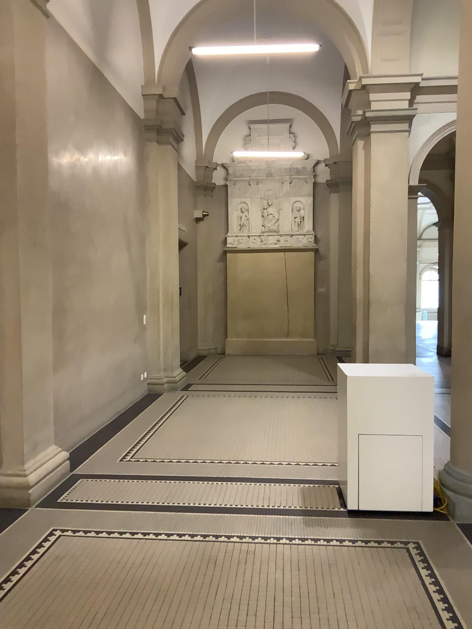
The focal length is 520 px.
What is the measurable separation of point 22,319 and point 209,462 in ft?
6.89

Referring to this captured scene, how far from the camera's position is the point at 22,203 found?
396cm

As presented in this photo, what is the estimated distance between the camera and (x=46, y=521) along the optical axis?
12.0 feet

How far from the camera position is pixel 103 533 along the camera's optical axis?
137 inches

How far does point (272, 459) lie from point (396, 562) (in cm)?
189

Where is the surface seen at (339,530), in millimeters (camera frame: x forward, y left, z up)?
(3480, -692, -1482)

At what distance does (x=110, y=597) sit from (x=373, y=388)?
2.12 m

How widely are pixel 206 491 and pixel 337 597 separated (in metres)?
1.64

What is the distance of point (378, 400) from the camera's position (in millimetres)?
3719

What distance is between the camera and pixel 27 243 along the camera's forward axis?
3.99 m

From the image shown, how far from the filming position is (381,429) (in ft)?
12.2

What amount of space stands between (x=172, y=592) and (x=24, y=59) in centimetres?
390

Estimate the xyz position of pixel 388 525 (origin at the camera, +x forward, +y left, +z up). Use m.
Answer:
(3.56, -1.04, -1.48)

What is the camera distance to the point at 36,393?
4191mm

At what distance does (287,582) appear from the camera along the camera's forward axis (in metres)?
2.87

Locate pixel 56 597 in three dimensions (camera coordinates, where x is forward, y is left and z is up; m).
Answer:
(2.76, 0.94, -1.53)

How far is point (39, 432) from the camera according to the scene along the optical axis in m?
4.27

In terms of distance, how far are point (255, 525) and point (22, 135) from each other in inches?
131
